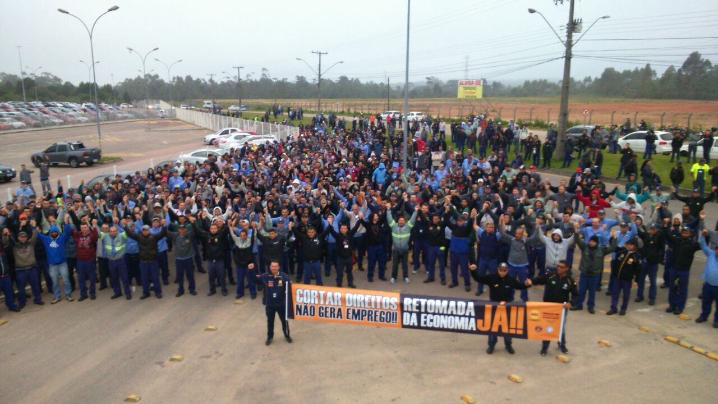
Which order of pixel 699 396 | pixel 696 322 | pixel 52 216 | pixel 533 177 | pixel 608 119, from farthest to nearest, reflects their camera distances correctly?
pixel 608 119 > pixel 533 177 > pixel 52 216 > pixel 696 322 > pixel 699 396

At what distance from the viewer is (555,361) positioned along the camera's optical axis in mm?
7473

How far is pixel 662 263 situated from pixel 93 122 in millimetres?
71398

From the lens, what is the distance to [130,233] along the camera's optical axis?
10305 mm

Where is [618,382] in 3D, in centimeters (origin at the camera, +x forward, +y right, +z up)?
(683, 357, -249)

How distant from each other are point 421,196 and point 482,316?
6037 millimetres

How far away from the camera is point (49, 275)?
10.3m

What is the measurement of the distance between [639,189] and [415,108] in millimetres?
67110

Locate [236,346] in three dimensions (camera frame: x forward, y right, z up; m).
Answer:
(8.16, -2.01, -2.37)

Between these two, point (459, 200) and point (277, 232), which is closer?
point (277, 232)

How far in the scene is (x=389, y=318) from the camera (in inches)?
315

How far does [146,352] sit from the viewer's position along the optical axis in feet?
26.4

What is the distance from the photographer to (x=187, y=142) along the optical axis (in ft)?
139

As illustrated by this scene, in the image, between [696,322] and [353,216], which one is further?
[353,216]

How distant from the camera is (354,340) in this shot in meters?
8.25

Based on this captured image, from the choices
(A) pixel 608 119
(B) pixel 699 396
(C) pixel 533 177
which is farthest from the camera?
(A) pixel 608 119

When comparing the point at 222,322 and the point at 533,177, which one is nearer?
the point at 222,322

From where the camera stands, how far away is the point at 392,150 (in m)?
25.2

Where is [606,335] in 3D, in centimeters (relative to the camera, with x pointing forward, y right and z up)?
(827, 412, -223)

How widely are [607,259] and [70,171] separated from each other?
2863 cm

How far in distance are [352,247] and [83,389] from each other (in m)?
5.56

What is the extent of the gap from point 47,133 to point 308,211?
2111 inches

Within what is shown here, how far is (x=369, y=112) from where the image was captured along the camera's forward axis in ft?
204
